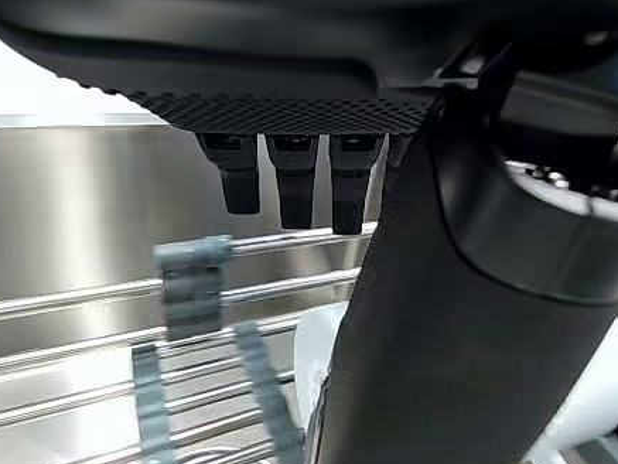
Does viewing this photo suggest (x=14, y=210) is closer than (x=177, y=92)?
No

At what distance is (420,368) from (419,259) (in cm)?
2.0

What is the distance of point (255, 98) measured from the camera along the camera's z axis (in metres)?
0.07

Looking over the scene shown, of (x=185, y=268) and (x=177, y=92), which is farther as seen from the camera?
(x=185, y=268)

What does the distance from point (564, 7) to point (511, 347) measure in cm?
4.6

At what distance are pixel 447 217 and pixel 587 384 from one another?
152 mm

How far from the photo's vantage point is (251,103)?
0.254 feet

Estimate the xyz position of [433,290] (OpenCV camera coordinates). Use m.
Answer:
(0.019, 0.009, 0.065)

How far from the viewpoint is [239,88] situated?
0.07m

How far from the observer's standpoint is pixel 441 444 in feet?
0.26

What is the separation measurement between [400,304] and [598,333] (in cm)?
2.9

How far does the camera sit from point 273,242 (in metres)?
0.27

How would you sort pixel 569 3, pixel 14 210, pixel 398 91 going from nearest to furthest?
pixel 569 3, pixel 398 91, pixel 14 210

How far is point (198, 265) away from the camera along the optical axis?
238 millimetres

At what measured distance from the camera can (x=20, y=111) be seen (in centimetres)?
30.5

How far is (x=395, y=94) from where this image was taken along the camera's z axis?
7.0 cm

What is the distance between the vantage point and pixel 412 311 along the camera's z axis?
0.07 meters

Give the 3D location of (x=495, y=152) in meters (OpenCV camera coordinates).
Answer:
(0.025, -0.011, 0.056)

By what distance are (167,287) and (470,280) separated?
0.676 feet

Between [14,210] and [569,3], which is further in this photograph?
[14,210]

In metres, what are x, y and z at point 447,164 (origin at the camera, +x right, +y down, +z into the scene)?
(0.020, -0.010, 0.060)

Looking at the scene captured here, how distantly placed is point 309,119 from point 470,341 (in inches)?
1.93

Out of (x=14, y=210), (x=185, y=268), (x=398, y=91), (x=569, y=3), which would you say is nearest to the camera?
(x=569, y=3)
